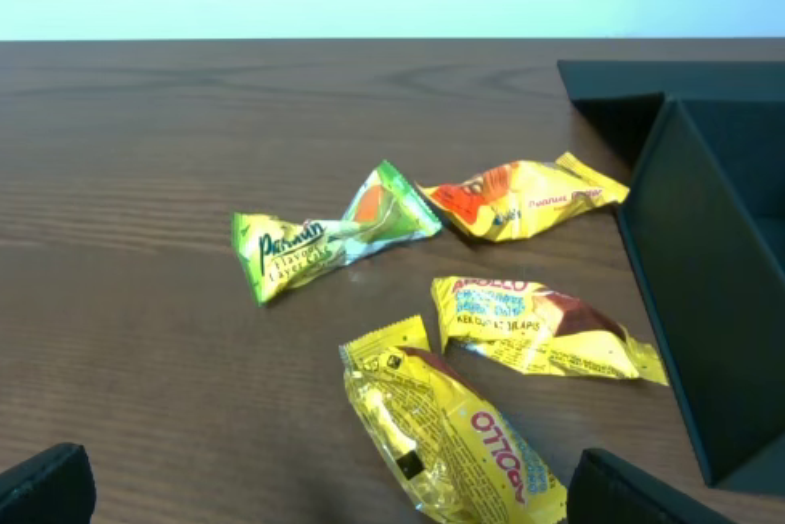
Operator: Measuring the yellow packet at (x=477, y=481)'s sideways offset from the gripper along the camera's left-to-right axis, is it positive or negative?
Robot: positive
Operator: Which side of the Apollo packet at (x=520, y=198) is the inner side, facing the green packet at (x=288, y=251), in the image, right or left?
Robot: left
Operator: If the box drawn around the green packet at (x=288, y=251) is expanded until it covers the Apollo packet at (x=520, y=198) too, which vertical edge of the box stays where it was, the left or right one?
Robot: left
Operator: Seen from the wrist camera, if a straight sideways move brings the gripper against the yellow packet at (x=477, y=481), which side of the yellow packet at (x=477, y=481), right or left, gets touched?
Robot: left
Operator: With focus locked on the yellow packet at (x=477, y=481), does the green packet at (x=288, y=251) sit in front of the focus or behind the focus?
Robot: behind the focus
